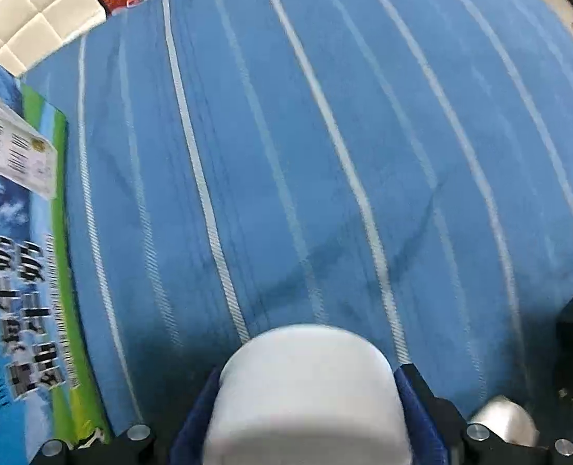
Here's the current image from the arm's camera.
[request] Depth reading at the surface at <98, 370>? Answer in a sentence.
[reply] The depth of the surface at <98, 370> is 13.7 centimeters.
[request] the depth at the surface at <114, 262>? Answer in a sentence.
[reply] The z-distance from the camera to the surface at <114, 262> is 14.6 centimeters.
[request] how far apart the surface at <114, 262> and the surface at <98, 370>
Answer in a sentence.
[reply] The distance separating the surface at <114, 262> and the surface at <98, 370> is roughly 5.9 centimeters.
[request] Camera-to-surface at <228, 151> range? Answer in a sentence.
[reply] The camera depth at the surface at <228, 151> is 15.1 centimeters.
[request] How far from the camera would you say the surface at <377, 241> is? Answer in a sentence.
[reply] The distance from the camera to the surface at <377, 241> comes out to 13.9 centimeters.
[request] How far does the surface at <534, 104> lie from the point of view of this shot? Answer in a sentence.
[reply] The distance from the camera to the surface at <534, 104> comes out to 14.7 centimeters.
